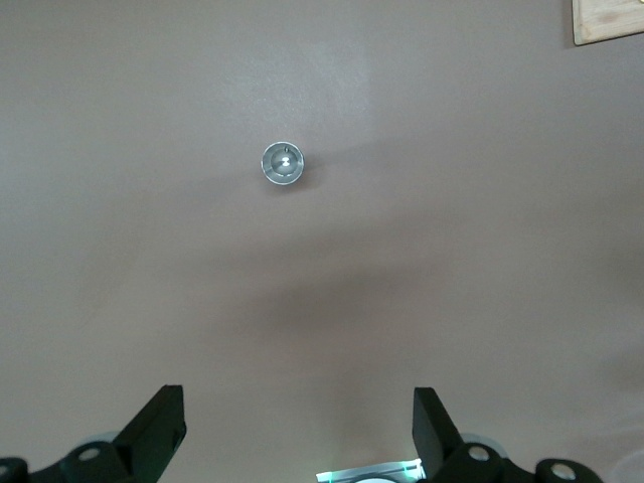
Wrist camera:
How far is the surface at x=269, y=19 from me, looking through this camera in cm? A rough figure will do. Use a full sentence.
The surface at x=269, y=19 sits 51 cm from the camera.
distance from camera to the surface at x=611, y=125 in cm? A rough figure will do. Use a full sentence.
The surface at x=611, y=125 is at a depth of 55 cm.
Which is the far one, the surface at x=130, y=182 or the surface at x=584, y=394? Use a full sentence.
Of the pair the surface at x=130, y=182 and the surface at x=584, y=394, the one farther out is the surface at x=584, y=394.
